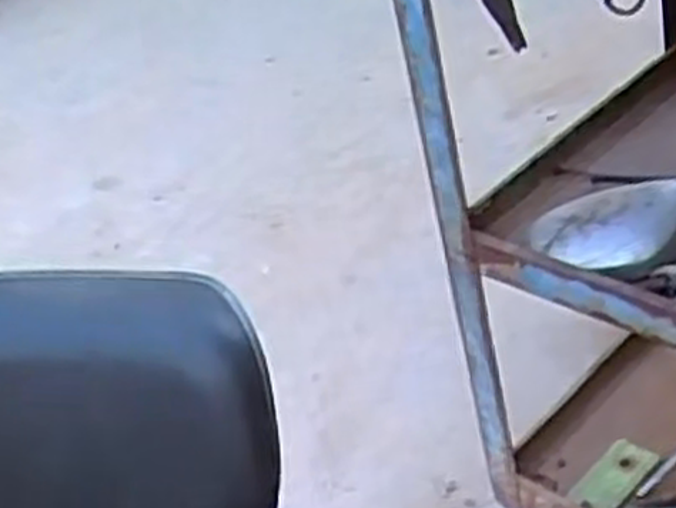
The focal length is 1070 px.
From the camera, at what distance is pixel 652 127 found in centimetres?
102.0

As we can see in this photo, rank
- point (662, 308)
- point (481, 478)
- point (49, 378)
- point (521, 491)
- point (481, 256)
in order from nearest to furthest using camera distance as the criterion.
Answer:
point (49, 378) → point (662, 308) → point (481, 256) → point (521, 491) → point (481, 478)

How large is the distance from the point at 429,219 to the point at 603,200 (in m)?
0.860

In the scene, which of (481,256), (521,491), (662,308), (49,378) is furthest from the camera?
(521,491)

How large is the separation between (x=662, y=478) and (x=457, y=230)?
342 millimetres

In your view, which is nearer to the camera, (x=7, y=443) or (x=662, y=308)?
(x=7, y=443)

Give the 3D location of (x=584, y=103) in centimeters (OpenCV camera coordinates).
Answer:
(46.2, -28.2, 197.2)

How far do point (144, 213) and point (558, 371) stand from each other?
0.824 meters

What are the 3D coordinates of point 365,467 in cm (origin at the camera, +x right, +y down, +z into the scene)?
(3.4, 24.9, 126.6)

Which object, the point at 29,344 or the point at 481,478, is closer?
the point at 29,344

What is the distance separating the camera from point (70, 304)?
405 millimetres

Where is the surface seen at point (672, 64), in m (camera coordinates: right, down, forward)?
(0.347, -0.196, 1.082)

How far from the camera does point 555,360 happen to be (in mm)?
1357

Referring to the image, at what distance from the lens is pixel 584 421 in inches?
44.05

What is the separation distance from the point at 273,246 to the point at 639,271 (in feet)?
3.066

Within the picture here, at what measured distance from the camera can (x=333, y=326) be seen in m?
1.518

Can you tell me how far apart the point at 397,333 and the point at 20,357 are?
109.7cm

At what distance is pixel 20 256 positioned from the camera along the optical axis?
190.6cm

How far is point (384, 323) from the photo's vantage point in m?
1.494

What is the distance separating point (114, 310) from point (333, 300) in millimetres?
1154

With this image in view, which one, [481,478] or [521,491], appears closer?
[521,491]

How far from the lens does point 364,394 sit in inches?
54.38

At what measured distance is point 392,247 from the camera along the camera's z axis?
5.375 ft
